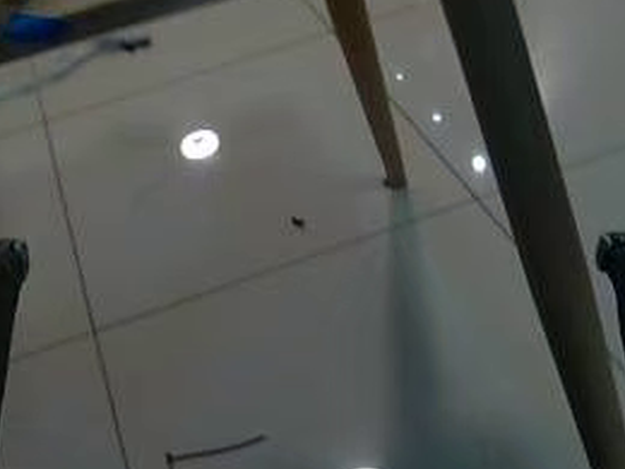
What's the camera's distance to pixel x=388, y=453?
Answer:
~105.4 centimeters
What's the camera's distance to pixel x=417, y=299?
Answer:
~120.3 centimeters
What's the camera's distance to pixel x=296, y=438?
Answer:
~108.5 centimeters
What's the camera's distance to pixel x=361, y=99?
Answer:
~122.7 centimeters
What's the camera's distance to pixel x=549, y=159?
Answer:
~67.8 centimeters
